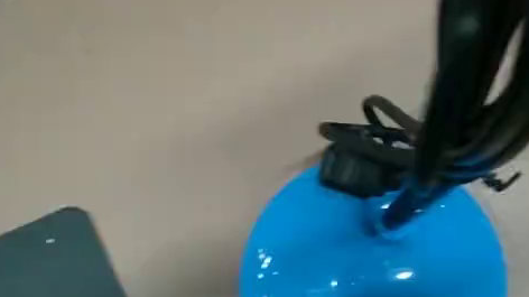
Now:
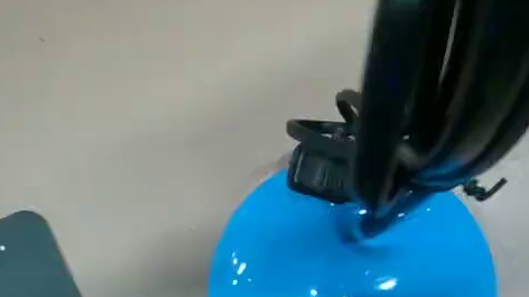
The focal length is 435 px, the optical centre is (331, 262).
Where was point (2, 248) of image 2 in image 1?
[50, 241]
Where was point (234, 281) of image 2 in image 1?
[260, 275]
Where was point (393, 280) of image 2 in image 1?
[410, 271]
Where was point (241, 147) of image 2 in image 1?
[269, 148]
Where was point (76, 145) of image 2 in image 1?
[117, 146]
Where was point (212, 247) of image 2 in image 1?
[242, 240]
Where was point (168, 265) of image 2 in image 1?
[202, 257]
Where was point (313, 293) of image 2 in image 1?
[334, 283]
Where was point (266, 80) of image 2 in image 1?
[292, 86]
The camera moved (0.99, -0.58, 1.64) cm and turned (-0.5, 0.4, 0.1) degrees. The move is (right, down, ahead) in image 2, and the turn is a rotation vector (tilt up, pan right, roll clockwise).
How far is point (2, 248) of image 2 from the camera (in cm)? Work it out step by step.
Same point in image 1: (50, 241)
Lens distortion: small
Without the rotation = (50, 241) rotated by (0.5, -0.4, -0.1) degrees = (46, 238)
Disparity in x = 46 − 2 = 44 px
Pixels from centre = 46 − 331 = -285 px
Depth = (focal length × move right − pixels from centre × move ahead) / disparity = (435 × 0.99 − (-285) × 1.64) / 44 = (430.65 − (-467.4)) / 44 = 898.05 / 44 = 20.4 cm
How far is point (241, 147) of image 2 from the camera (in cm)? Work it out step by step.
Same point in image 1: (269, 148)
Lens distortion: small
Without the rotation = (269, 148) rotated by (0.5, -0.4, -0.1) degrees = (266, 144)
Disparity in x = 266 − 241 = 25 px
Pixels from centre = 266 − 331 = -65 px
Depth = (focal length × move right − pixels from centre × move ahead) / disparity = (435 × 0.99 − (-65) × 1.64) / 25 = (430.65 − (-106.6)) / 25 = 537.25 / 25 = 21.5 cm
